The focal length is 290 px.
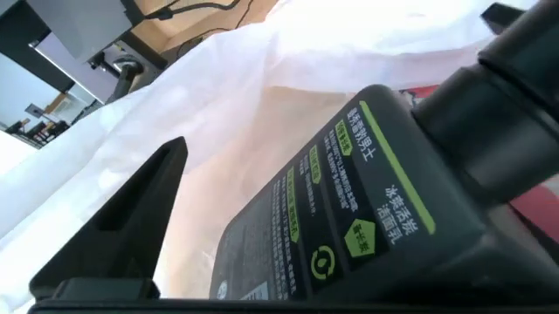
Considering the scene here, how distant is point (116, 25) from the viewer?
333 mm

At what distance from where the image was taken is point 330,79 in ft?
0.56
